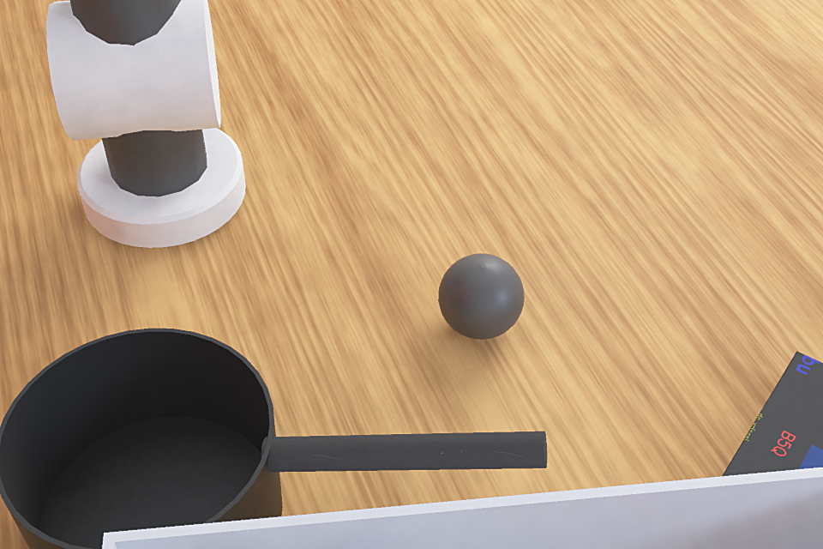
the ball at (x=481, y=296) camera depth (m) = 0.79
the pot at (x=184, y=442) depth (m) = 0.76
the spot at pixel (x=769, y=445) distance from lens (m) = 0.72
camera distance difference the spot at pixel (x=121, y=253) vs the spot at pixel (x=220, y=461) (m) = 0.15
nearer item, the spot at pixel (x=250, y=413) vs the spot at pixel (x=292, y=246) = spot at pixel (x=250, y=413)
